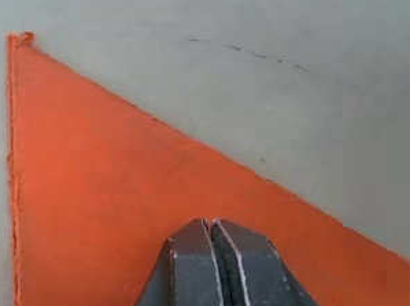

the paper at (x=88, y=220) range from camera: 10.1 centimetres.
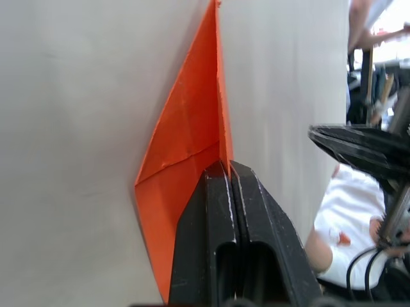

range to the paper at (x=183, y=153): 11.8 centimetres.
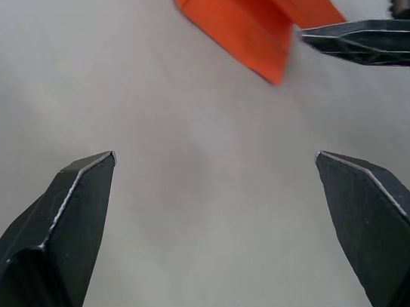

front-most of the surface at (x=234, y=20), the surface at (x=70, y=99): The surface at (x=70, y=99).
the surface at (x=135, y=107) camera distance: 14.7 centimetres.
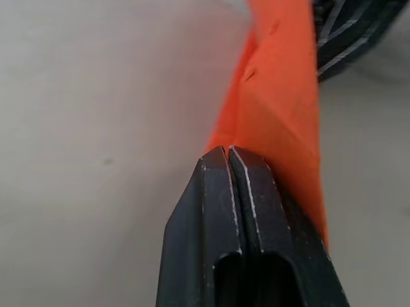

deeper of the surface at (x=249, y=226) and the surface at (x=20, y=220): The surface at (x=20, y=220).
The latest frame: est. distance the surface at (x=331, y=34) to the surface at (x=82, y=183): 10.4 centimetres.
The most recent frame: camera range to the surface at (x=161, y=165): 11.2 centimetres.
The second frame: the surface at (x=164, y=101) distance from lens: 10.9 centimetres.
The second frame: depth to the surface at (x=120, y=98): 9.4 centimetres.
